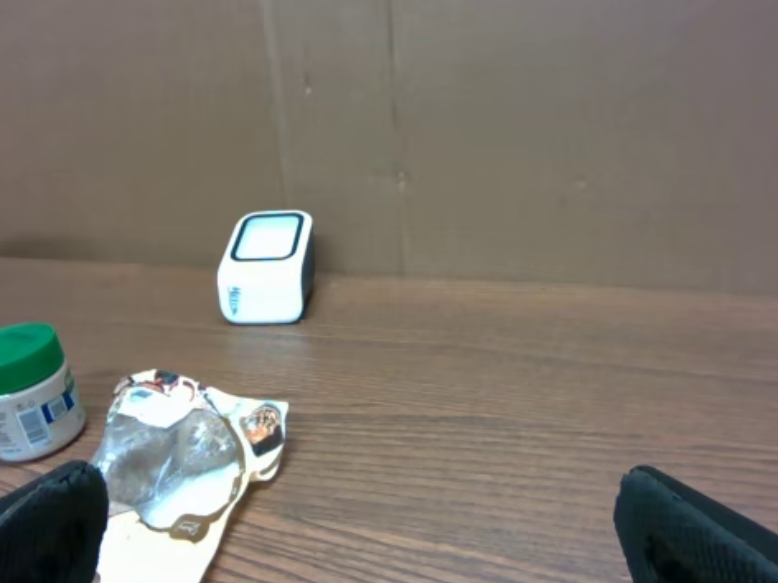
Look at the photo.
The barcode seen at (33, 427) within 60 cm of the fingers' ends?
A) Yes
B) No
A)
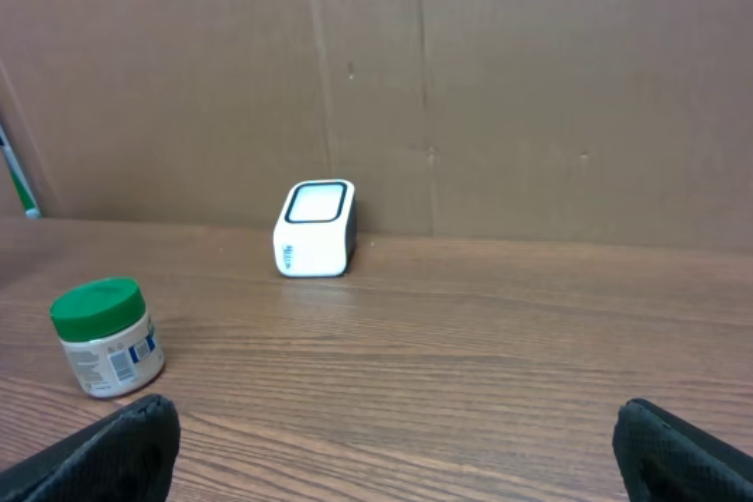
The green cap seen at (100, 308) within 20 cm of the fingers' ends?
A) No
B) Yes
A)
